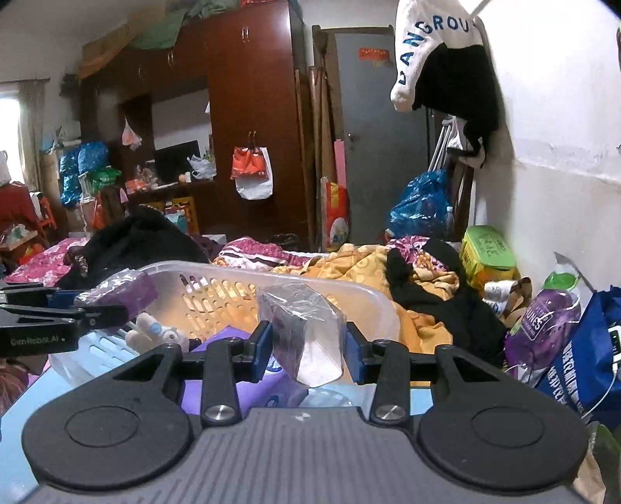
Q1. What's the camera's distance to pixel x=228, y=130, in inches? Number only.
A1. 88.5

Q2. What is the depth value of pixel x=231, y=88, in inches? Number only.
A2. 82.1

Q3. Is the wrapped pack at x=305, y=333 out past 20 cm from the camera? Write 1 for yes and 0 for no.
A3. 0

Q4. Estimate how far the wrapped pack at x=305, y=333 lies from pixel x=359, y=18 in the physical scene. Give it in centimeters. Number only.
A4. 307.5

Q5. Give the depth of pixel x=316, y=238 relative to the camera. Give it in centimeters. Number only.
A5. 258.3

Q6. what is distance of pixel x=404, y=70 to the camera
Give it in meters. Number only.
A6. 0.863

